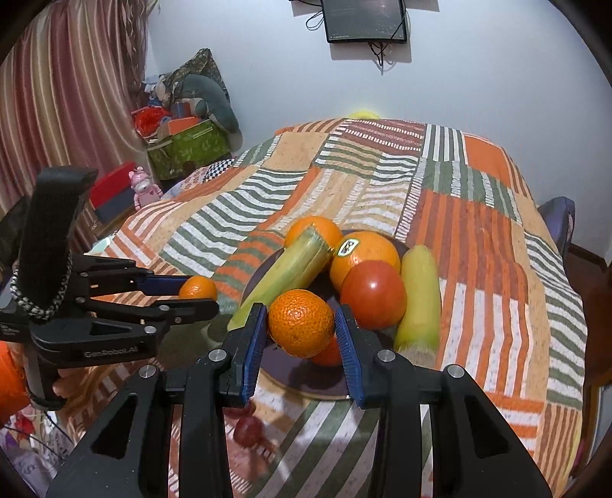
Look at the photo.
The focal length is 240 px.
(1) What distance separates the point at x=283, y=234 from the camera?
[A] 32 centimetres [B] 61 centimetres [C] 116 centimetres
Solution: A
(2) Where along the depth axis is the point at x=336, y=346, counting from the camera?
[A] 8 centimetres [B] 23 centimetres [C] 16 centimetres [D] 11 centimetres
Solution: C
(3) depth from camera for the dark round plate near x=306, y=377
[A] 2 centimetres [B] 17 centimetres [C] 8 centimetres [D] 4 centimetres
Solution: B
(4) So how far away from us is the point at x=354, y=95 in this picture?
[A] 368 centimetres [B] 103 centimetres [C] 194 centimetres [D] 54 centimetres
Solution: B
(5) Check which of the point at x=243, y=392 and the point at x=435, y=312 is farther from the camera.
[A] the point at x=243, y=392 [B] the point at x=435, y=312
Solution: B
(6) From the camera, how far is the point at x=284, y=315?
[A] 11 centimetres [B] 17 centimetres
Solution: A
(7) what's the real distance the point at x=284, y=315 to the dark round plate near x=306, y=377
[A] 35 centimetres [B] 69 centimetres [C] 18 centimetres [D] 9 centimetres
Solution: D
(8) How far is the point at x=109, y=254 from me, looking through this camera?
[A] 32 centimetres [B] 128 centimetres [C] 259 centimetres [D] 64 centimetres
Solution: A
